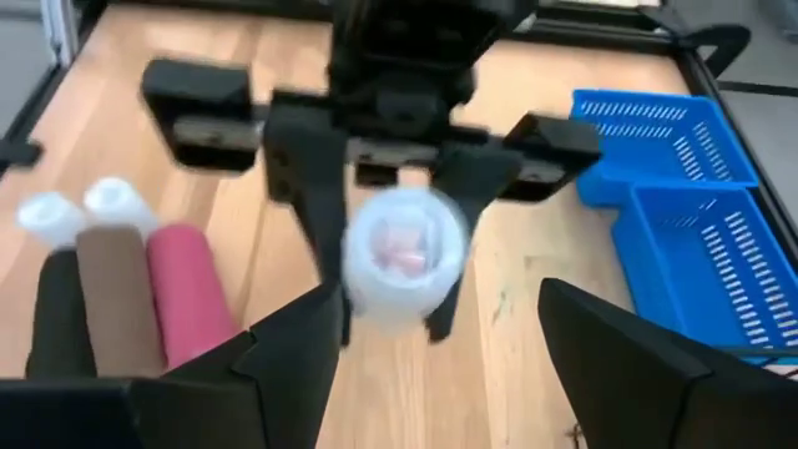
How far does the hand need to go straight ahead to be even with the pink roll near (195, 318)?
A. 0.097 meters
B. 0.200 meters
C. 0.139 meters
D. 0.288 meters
C.
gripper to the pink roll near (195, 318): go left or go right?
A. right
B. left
B.
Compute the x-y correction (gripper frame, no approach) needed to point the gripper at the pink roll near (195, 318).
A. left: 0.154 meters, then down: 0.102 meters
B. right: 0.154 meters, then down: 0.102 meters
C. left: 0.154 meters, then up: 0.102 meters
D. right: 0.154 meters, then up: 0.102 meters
A.
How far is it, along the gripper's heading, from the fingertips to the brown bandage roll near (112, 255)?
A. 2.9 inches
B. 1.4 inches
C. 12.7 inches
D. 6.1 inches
D.
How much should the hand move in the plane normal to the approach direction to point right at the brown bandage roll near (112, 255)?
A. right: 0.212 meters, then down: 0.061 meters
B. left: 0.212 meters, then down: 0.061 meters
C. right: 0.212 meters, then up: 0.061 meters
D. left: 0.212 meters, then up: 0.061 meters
B.
